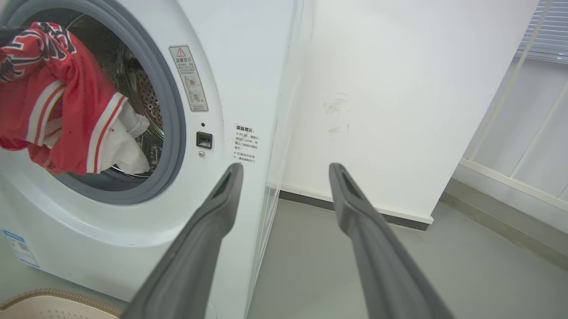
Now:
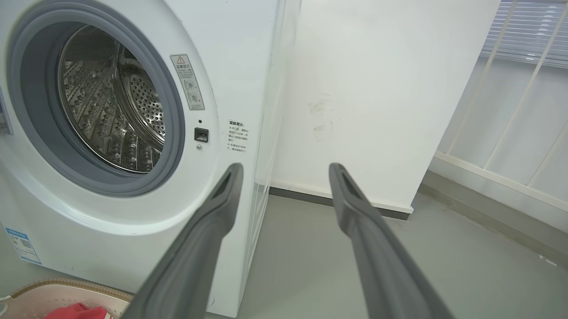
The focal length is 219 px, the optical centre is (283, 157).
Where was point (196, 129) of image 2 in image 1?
[198, 133]
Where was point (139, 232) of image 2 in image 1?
[137, 243]
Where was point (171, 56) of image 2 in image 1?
[170, 48]
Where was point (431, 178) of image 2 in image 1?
[454, 187]
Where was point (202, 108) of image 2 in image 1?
[205, 109]
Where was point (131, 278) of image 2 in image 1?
[128, 288]
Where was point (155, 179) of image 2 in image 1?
[154, 186]
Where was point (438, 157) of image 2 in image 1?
[462, 164]
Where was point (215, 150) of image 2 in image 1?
[220, 158]
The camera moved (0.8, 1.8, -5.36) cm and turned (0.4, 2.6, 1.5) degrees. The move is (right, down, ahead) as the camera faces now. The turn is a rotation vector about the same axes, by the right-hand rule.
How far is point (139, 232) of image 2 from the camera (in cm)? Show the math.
Same point in image 1: (137, 243)
Lens distortion: small
With the camera's turn undone = (137, 243) rotated by (-0.4, -2.6, -1.5) degrees = (124, 252)
Disparity in y = 252 - 232 = 20 px
Pixels from centre = 252 - 157 = 95 px
Depth = (focal length * move down - pixels from centre * move ahead) / disparity = (219 * 1.8 - 95 * (-5.36)) / 20 = (394.2 - (-509.2)) / 20 = 903.4 / 20 = 45.2 cm
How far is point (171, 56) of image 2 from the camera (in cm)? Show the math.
Same point in image 1: (170, 48)
Lens distortion: small
With the camera's turn undone = (170, 48) rotated by (-0.4, -2.6, -1.5) degrees = (155, 50)
Disparity in x = 155 - 171 = -16 px
Pixels from centre = 155 - 283 = -128 px
Depth = (focal length * move right - pixels from centre * move ahead) / disparity = (219 * 0.8 - (-128) * (-5.36)) / (-16) = (175.2 - 686.08) / (-16) = -510.88 / (-16) = 31.9 cm
